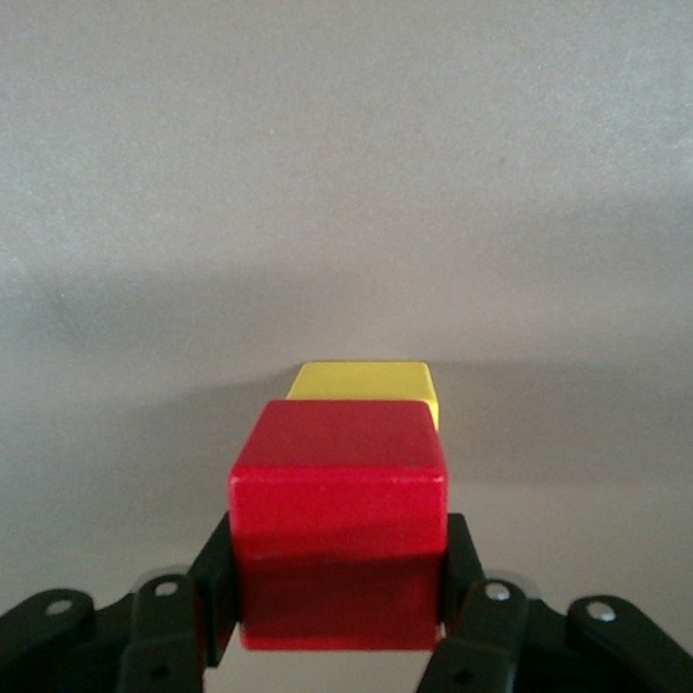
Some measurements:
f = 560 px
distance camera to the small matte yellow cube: 20.5 centimetres
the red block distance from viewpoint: 13.2 centimetres
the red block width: 5.1 centimetres
